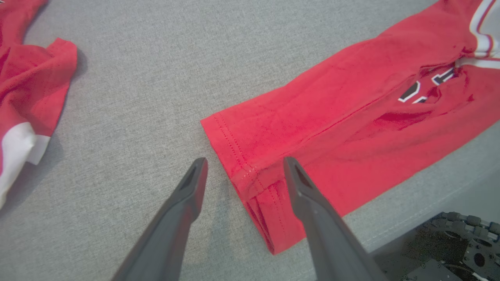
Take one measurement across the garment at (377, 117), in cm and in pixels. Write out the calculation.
True size ≈ 13.1 cm
Edge pixels: (343, 49), (408, 177)
Size in pixels = √((408 − 343)² + (177 − 49)²) = 144 px
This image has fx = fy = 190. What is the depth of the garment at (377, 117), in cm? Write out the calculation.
Depth = focal length × true size ÷ size in pixels = 190 × 13.1 ÷ 144 = 17.3 cm
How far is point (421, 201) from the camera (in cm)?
17.4
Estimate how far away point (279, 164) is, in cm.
14.6
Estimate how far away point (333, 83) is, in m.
0.171
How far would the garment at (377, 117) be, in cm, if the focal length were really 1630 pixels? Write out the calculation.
Depth = focal length × true size ÷ size in pixels = 1630 × 13.1 ÷ 144 = 148.3 cm
